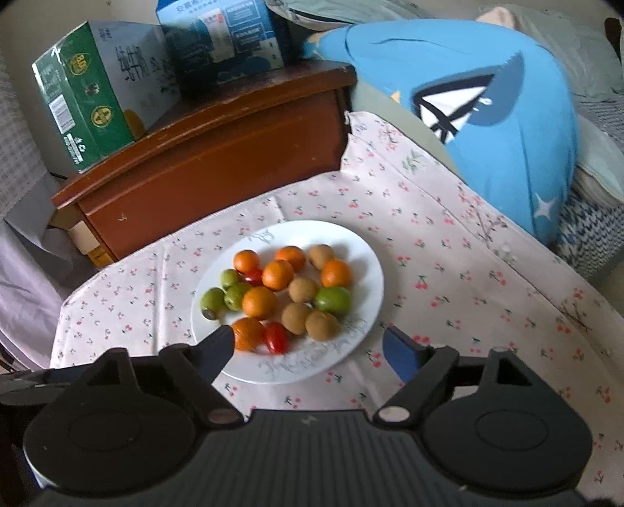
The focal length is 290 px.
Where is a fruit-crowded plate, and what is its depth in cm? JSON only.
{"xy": [308, 356], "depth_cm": 23.8}
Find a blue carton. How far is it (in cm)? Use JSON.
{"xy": [217, 41], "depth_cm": 43.0}
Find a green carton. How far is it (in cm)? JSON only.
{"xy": [107, 80], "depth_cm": 24.3}
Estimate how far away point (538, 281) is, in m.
0.185
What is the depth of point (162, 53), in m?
0.421
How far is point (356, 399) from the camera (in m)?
0.210
